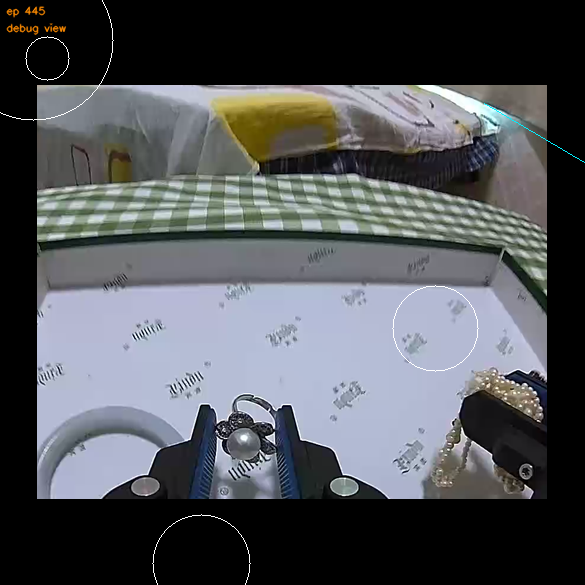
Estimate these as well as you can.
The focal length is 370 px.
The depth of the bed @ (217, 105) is 37.4 centimetres.
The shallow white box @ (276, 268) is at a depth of 21.8 centimetres.
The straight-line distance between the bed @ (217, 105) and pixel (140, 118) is 14.3 centimetres.
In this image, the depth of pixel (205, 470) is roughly 8.2 centimetres.
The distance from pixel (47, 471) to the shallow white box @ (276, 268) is 16.4 centimetres.
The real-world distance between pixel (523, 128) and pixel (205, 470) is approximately 167.2 centimetres.
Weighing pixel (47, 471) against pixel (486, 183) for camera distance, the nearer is pixel (47, 471).
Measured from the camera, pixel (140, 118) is 43.8 centimetres away.
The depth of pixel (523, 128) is 119.5 centimetres.
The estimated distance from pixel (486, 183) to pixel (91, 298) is 165.3 centimetres.
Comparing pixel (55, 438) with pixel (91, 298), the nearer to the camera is pixel (55, 438).
